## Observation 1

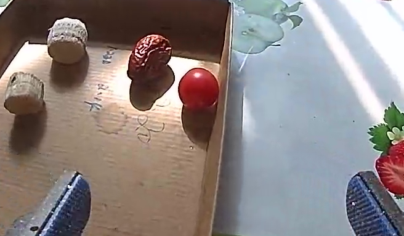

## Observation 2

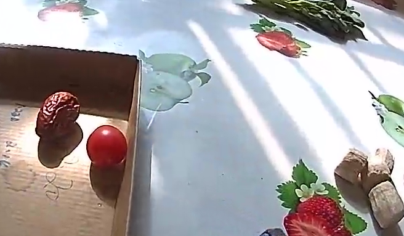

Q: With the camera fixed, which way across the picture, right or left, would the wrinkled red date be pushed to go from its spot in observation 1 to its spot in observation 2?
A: left
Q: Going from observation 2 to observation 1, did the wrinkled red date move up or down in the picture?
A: up
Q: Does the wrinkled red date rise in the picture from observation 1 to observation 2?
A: no
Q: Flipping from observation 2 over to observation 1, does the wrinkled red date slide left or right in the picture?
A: right
